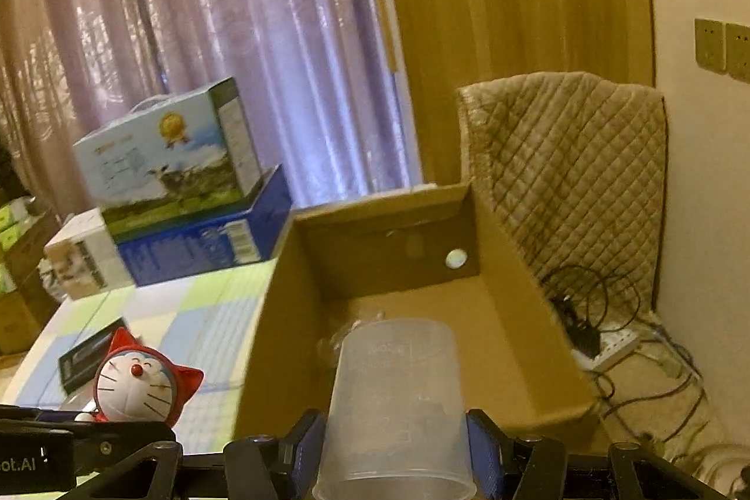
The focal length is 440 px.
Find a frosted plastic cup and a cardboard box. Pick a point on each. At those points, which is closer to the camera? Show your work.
Frosted plastic cup: at (396, 454), depth ≈ 11.8 cm
Cardboard box: at (175, 158), depth ≈ 57.9 cm
Depths: 11.8 < 57.9
Closer to the camera: frosted plastic cup
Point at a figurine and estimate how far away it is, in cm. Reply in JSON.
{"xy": [139, 385], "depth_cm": 17.0}
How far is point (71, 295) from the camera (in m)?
0.723
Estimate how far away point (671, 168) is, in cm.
72.4
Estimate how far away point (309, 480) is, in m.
0.108
